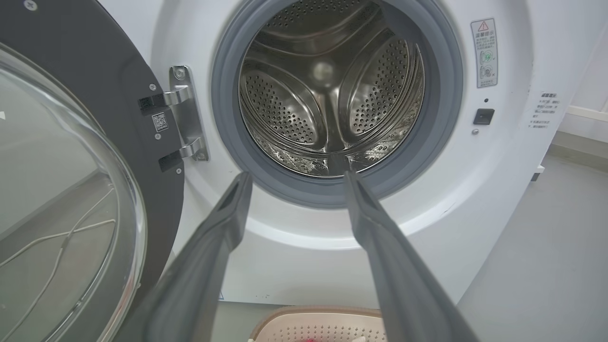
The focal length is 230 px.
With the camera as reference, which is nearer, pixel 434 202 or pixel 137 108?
pixel 137 108

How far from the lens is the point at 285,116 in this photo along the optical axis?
2.400 feet

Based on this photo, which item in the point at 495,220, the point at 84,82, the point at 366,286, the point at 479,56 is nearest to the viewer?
the point at 84,82

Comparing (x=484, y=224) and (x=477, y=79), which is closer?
(x=477, y=79)

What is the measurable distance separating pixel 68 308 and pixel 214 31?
0.348m

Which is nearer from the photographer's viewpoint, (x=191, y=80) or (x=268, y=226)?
(x=191, y=80)

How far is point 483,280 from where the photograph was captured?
61.7 cm

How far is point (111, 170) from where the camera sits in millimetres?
189

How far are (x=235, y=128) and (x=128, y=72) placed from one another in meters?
0.145

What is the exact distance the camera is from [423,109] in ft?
1.161

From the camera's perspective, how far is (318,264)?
0.465 metres

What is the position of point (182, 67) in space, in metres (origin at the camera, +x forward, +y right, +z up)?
(0.309, -0.160, 0.129)

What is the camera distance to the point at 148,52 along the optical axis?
0.286 metres

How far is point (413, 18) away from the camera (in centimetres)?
26.6

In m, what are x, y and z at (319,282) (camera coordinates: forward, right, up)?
(0.498, 0.036, -0.250)

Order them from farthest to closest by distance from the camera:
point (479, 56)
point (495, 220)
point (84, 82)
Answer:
point (495, 220) → point (479, 56) → point (84, 82)

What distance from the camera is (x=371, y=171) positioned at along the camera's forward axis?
439mm

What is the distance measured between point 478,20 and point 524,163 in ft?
0.697

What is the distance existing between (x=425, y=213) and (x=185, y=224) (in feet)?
1.392

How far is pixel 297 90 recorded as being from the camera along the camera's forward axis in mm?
682

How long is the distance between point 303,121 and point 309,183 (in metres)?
0.339

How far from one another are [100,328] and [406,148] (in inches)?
17.36

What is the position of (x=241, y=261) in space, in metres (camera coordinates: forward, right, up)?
(0.472, -0.123, -0.193)
